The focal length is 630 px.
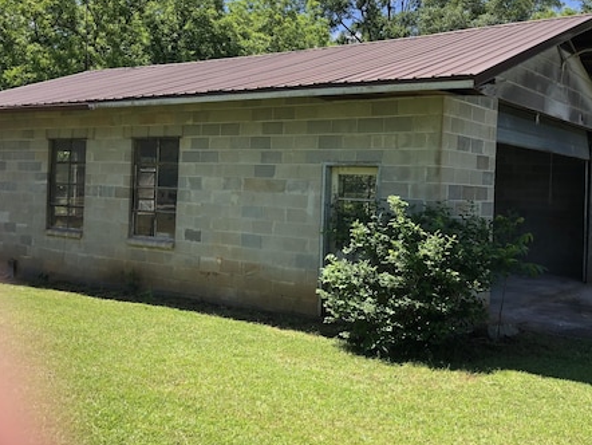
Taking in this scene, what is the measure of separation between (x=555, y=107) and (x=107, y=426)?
825cm

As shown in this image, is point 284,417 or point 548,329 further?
point 548,329

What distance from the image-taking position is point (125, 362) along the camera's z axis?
593 cm

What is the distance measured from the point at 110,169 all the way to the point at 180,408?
6786mm

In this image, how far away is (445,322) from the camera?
6.43 m

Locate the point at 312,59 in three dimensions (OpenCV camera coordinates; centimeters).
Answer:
(28, -271, 1041)

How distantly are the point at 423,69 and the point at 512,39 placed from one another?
7.53 ft

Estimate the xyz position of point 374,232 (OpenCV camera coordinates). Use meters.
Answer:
(0.86, 0.11, 6.92)

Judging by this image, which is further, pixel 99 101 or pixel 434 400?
pixel 99 101

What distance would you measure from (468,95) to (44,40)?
21.2m

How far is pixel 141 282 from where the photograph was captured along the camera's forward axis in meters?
10.4

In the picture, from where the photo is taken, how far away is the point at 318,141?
8277 millimetres

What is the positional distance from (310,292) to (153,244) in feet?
10.1

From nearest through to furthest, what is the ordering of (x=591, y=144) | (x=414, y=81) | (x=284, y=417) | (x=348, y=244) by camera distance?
(x=284, y=417), (x=414, y=81), (x=348, y=244), (x=591, y=144)

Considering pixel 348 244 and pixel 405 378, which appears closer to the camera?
pixel 405 378

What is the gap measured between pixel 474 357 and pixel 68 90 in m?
9.59

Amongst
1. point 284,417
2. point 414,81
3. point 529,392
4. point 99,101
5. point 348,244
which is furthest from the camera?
point 99,101

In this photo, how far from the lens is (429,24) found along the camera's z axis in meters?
36.2

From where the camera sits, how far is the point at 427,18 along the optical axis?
119 feet

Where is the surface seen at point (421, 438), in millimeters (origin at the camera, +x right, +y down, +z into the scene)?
(850, 1462, 4329)

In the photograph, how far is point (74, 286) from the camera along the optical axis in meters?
10.9

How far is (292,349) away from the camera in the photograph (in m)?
6.84

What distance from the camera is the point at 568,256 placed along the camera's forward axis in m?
13.4
